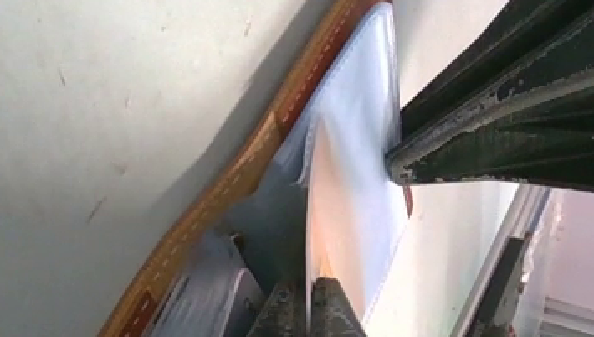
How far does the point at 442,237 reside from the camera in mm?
318

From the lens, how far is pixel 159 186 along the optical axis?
4.96 inches

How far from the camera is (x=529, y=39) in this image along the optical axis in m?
0.175

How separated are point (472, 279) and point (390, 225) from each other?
20.5 centimetres

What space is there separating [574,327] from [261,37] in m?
0.694

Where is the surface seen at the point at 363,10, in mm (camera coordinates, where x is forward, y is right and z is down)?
(177, 16, -38)

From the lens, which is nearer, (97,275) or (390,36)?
(97,275)

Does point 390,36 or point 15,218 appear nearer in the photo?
point 15,218

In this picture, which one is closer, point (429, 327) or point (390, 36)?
point (390, 36)

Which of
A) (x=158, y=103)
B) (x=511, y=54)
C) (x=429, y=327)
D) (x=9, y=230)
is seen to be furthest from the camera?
(x=429, y=327)

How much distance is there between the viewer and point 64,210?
0.350ft

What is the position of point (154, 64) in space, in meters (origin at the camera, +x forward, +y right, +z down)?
(0.118, -0.023, -0.017)

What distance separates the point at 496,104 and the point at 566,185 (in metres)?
0.040

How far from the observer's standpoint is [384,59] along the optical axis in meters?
0.182

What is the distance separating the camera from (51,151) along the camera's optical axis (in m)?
0.102

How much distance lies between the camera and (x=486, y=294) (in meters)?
0.429

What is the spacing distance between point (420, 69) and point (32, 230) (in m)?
0.164

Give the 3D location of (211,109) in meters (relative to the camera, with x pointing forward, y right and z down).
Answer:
(0.136, -0.016, -0.011)

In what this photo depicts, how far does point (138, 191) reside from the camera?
0.398 ft

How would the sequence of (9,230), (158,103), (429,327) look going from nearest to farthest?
(9,230), (158,103), (429,327)

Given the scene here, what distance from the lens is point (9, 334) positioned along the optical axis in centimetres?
10.2

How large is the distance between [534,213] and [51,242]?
48.5 centimetres
